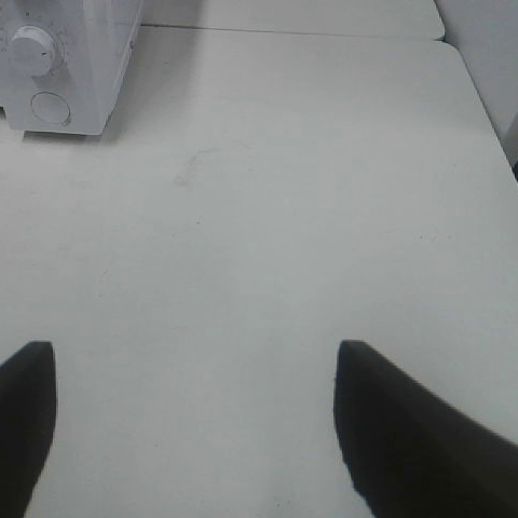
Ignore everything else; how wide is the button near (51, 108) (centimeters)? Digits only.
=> 3.5
